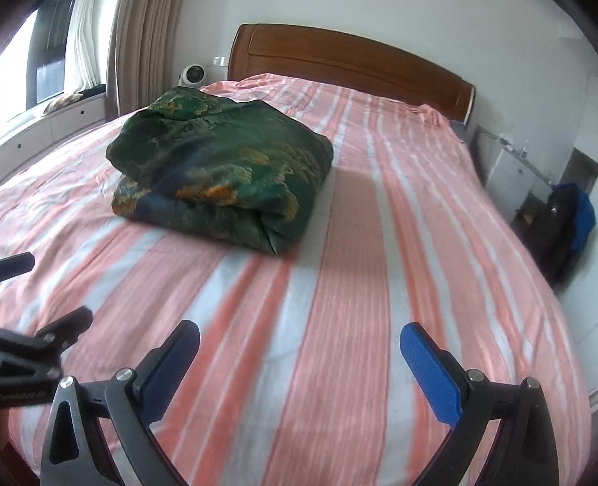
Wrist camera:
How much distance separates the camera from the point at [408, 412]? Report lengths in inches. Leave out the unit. 6.2
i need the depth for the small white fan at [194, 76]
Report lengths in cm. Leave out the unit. 147.2
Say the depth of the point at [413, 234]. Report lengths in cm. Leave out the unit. 37.5
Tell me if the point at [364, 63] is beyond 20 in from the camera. Yes
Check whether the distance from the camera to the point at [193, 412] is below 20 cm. Yes
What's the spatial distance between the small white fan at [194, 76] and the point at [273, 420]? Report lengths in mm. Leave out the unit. 2155
